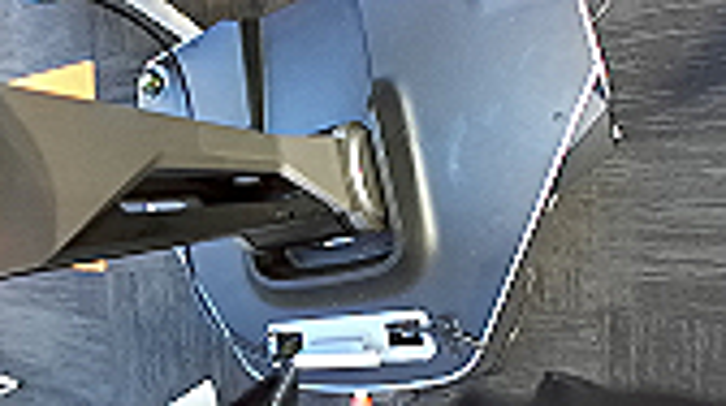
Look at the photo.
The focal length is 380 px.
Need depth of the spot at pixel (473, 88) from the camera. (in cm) 42.2 cm
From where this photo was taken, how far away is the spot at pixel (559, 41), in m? 0.388 m
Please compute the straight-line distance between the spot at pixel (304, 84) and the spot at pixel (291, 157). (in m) 0.268 m
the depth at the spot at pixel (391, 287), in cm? 44.8 cm
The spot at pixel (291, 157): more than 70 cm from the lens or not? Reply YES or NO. NO
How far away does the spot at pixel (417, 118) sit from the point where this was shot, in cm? 44.7 cm
